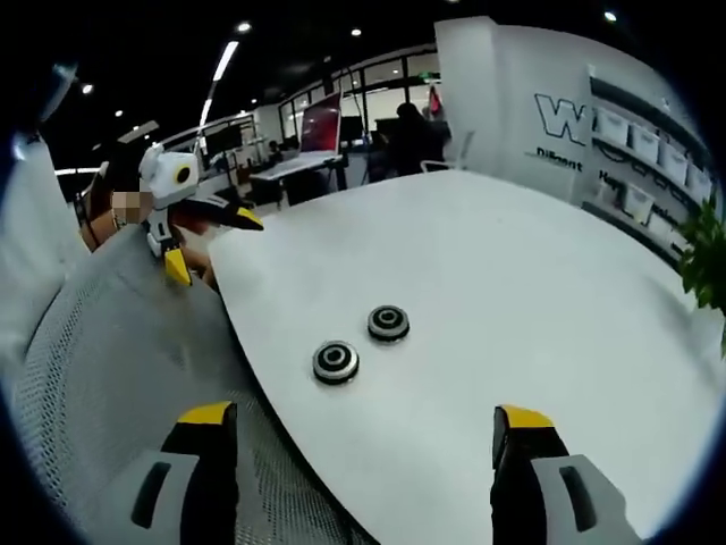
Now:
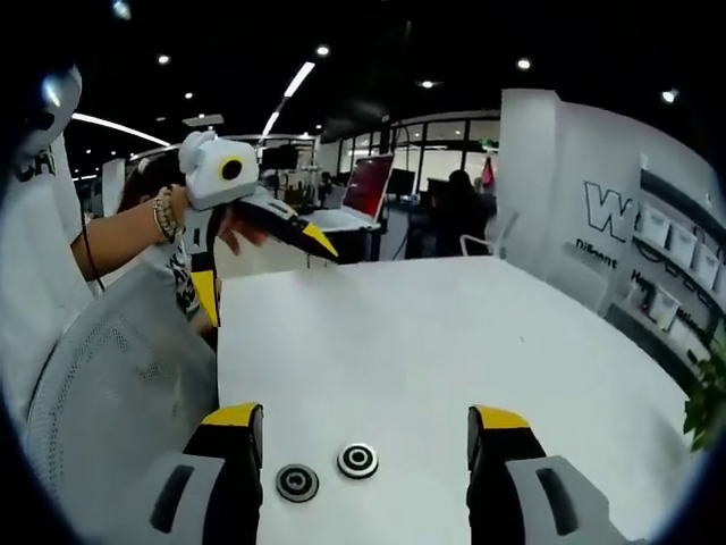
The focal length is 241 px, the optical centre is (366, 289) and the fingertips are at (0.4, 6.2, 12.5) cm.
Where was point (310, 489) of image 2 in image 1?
[350, 364]
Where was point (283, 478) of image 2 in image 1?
[320, 356]
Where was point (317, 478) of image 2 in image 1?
[354, 348]
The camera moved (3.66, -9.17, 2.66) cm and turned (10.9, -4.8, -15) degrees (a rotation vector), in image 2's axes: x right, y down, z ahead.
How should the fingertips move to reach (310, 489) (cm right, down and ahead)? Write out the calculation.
Same point in image 1: (350, 364)
Lens distortion: too large to triangulate
Estimated depth: about 16.7 cm
Right of the camera: about -5.3 cm
Down from the camera: about 19.1 cm
Offset = (right, down, depth) - fingertips = (-5.3, 19.1, 16.7) - (0.4, 6.2, 12.5) = (-5.7, 12.9, 4.2) cm
Between the fingers? no
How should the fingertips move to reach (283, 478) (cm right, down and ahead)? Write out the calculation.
Same point in image 1: (320, 356)
Lens distortion: too large to triangulate
Estimated depth: about 17.3 cm
Right of the camera: about -8.2 cm
Down from the camera: about 18.6 cm
Offset = (right, down, depth) - fingertips = (-8.2, 18.6, 17.3) - (0.4, 6.2, 12.5) = (-8.6, 12.4, 4.8) cm
Between the fingers? no
